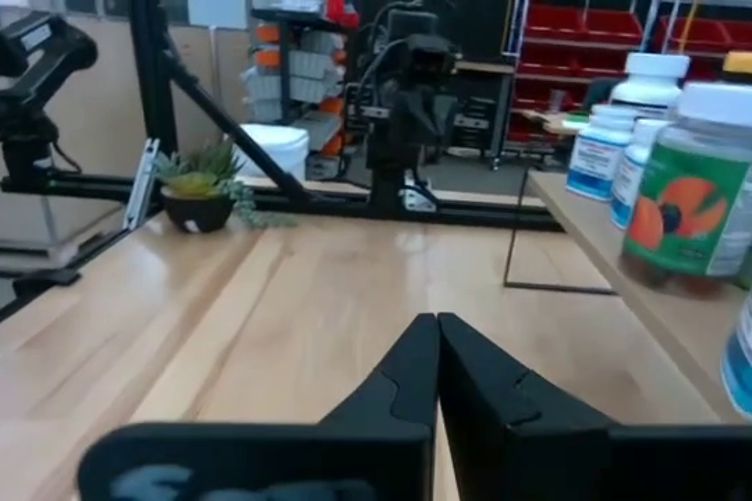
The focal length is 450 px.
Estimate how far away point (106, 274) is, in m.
0.522
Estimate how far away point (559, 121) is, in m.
2.522
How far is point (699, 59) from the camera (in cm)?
388.2
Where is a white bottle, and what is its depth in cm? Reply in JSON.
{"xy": [625, 187], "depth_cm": 35.5}
